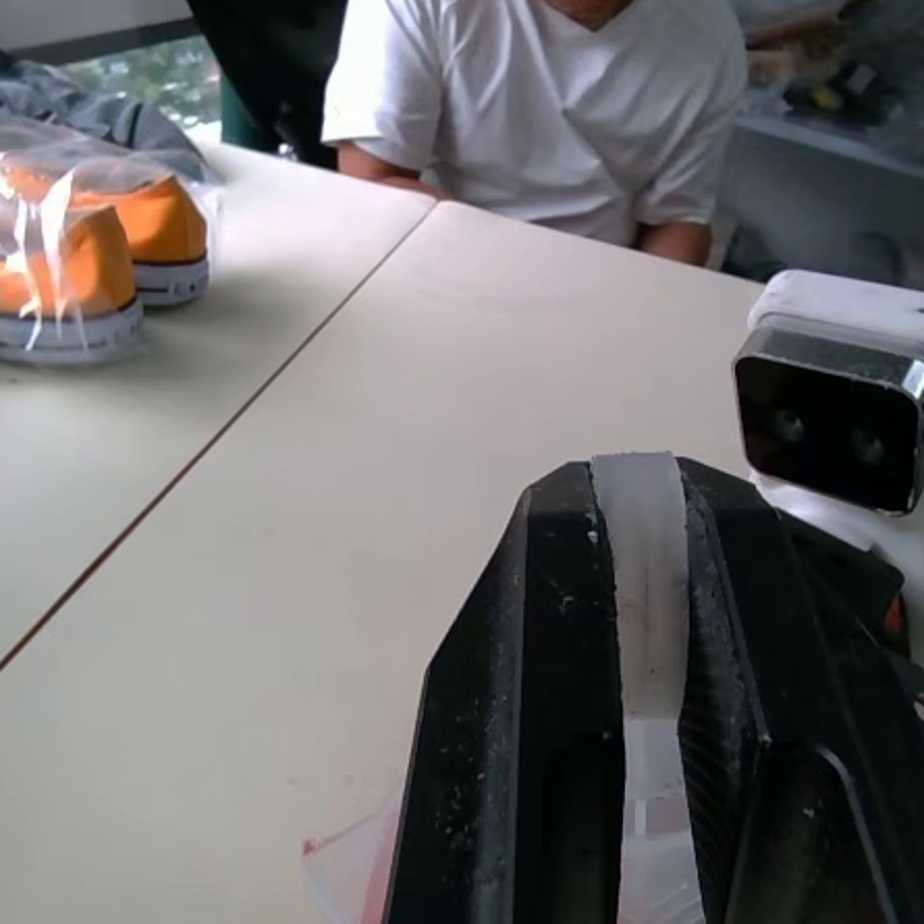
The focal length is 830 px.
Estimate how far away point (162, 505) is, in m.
0.369
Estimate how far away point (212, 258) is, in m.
0.567
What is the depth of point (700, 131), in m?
0.967
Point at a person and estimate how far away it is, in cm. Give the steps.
Pixel: (538, 63)
Endpoints: (346, 17), (737, 111)
Span in pixels = √((737 - 346)² + (111 - 17)²) = 402 px
Physical span ≈ 45.9 cm
Depth = focal length · physical span / span in pixels = 830 · 45.9 / 402 = 94.8 cm
